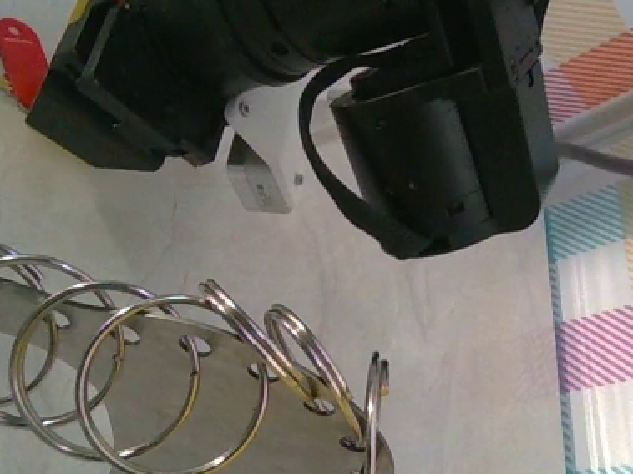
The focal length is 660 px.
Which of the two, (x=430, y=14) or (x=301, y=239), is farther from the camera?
(x=301, y=239)

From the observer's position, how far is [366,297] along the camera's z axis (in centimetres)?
47.4

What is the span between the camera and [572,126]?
854 millimetres

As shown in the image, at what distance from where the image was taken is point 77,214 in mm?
325

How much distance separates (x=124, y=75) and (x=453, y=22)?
0.382 feet

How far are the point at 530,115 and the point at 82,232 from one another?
218mm

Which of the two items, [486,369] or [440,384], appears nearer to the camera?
[440,384]

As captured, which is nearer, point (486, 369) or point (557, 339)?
point (486, 369)

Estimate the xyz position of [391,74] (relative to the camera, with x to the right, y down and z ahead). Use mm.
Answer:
(24, -51, 210)

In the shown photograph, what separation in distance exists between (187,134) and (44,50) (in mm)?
134

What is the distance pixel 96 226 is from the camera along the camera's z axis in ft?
1.083

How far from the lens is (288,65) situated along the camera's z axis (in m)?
0.236

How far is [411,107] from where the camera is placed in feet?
0.670

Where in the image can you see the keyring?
[149,373]

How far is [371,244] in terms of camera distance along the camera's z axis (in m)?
0.500

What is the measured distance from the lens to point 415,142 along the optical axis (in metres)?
0.209

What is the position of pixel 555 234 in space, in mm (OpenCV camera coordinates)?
(305, -3, 821)

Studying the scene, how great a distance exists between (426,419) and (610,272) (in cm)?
37.9
